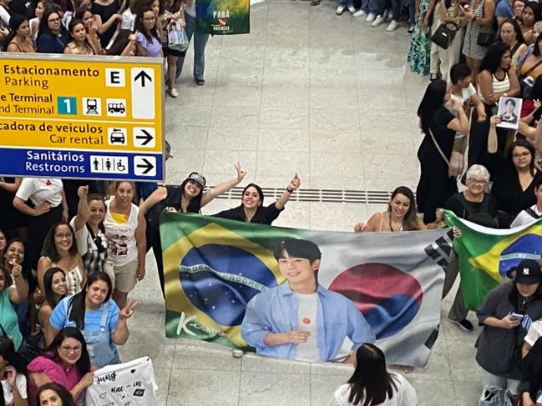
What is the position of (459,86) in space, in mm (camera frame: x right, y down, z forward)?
(1670, -1036, 10505)

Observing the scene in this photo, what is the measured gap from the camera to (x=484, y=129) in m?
9.64

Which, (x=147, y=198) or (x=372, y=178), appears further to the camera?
(x=372, y=178)

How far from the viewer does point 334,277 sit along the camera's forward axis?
8778 millimetres

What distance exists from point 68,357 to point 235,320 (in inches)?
87.6

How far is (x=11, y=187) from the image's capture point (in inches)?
356

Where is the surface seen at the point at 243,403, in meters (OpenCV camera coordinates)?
(-0.21, 1.52, 8.75)

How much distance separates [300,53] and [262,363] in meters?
7.04

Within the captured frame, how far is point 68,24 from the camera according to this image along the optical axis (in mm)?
12287

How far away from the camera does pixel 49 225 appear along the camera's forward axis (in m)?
9.21

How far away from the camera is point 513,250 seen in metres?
8.79

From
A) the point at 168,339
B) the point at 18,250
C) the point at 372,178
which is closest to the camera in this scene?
the point at 18,250

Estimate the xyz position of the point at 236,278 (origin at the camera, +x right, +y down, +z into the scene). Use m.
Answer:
(-0.26, 0.58, 8.86)

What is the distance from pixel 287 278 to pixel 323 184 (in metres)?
3.25

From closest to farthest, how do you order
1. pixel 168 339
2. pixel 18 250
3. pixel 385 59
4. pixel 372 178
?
pixel 18 250, pixel 168 339, pixel 372 178, pixel 385 59

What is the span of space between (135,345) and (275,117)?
15.9 ft

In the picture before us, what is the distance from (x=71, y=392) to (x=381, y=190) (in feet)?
17.8

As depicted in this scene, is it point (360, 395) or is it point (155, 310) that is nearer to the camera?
point (360, 395)

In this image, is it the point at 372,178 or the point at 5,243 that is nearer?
the point at 5,243

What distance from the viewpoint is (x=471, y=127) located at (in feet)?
32.2

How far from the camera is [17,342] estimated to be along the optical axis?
7.70 m

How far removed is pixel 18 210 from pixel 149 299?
147cm

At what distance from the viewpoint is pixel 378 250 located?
8659 millimetres
